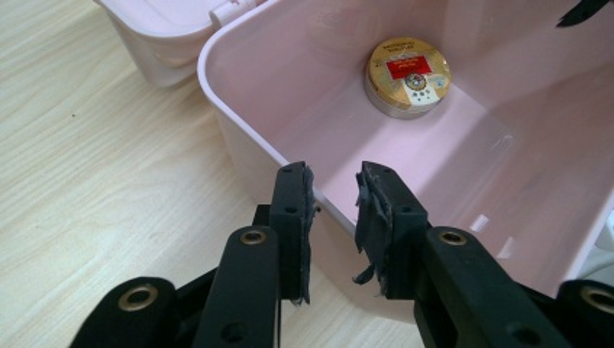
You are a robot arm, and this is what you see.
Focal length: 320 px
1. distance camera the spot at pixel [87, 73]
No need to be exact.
27 centimetres
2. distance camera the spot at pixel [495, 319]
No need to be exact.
5 centimetres
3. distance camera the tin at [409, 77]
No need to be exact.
26 centimetres
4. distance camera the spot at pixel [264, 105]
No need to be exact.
21 centimetres
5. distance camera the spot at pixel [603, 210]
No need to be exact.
13 centimetres
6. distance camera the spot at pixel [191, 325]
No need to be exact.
6 centimetres
